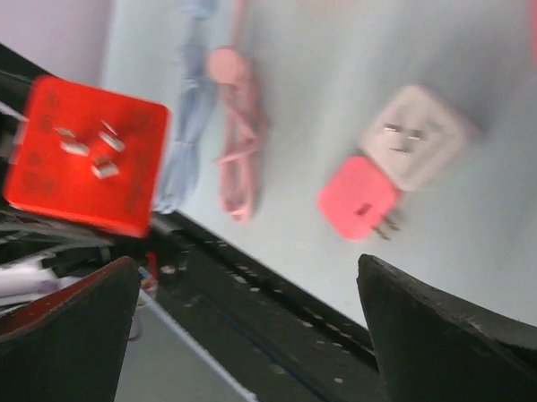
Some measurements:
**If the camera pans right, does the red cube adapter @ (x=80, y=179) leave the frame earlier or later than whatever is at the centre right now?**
earlier

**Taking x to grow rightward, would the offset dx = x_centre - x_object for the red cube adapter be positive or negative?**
positive

